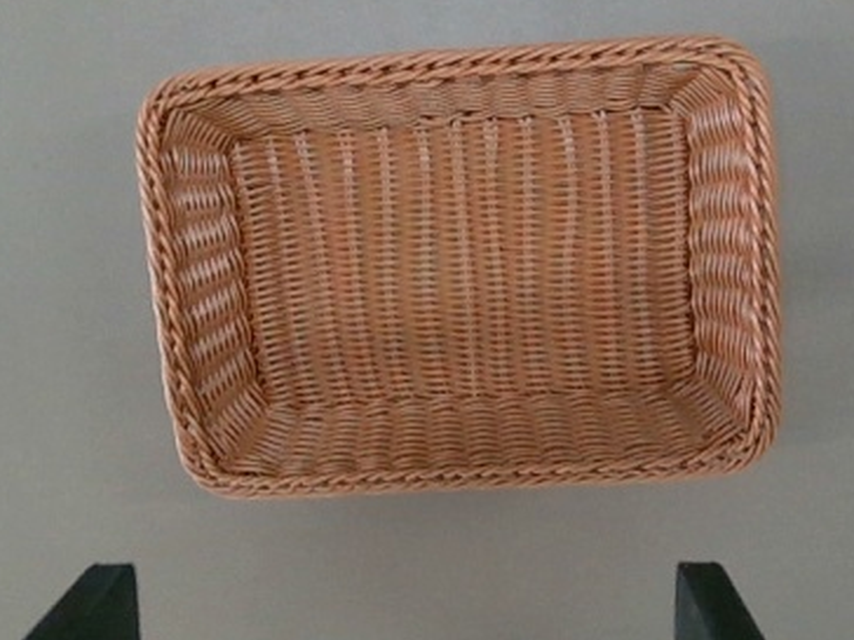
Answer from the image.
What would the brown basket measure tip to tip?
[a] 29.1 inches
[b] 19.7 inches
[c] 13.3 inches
c
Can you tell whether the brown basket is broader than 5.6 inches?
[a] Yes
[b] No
a
